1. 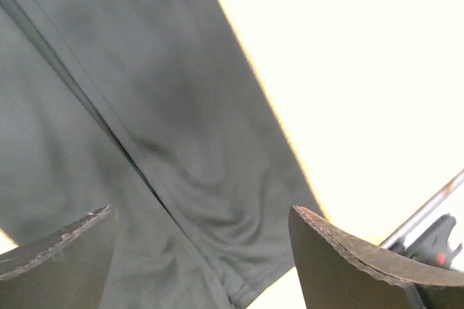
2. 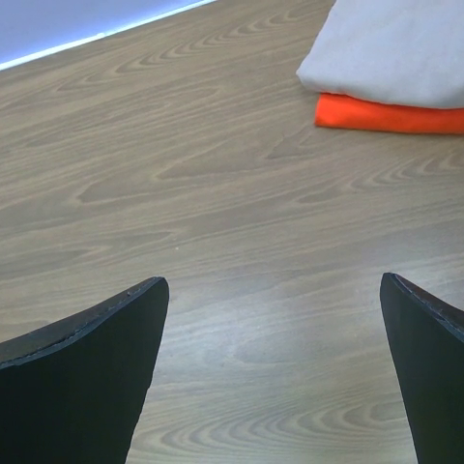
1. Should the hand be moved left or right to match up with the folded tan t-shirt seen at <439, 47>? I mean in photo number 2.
right
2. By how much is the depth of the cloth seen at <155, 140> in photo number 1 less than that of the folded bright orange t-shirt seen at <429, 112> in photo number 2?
0.097 m
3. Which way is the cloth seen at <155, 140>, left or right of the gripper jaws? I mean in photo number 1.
left
